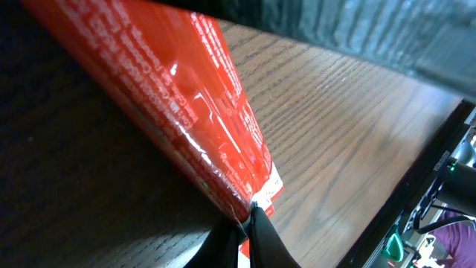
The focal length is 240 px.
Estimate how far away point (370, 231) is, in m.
0.307
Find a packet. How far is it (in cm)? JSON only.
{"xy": [193, 112], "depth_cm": 5.9}
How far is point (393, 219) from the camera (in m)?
0.318
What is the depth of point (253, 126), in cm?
7.9
